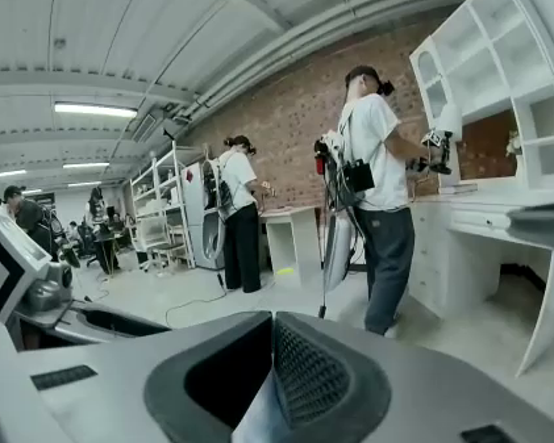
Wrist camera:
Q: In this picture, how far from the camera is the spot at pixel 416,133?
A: approx. 150.5cm
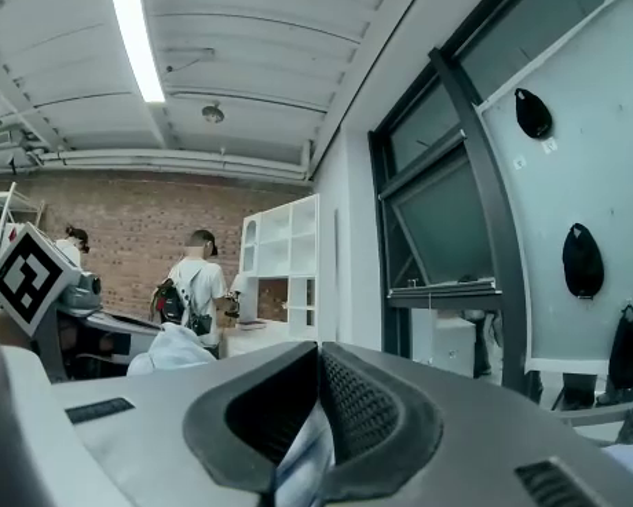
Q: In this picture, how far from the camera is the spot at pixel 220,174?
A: approx. 241.3cm
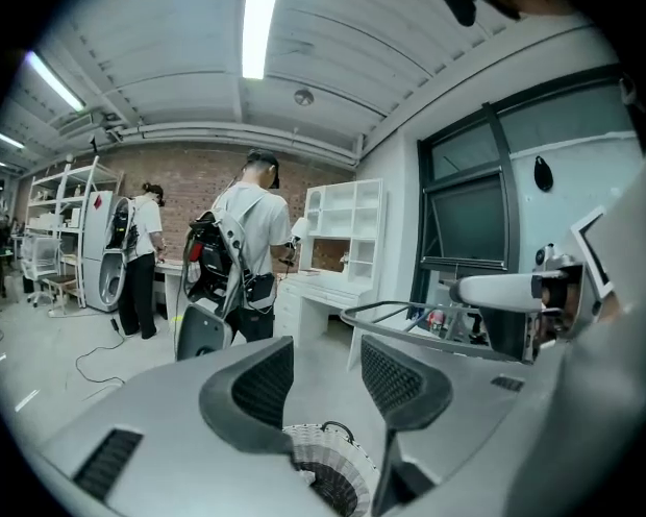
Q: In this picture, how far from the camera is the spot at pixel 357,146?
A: approx. 202.7cm
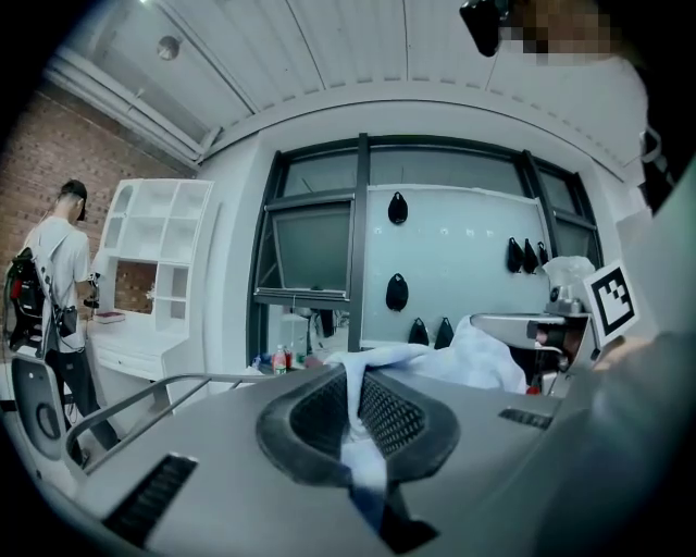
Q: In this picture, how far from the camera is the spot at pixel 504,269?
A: approx. 97.7cm
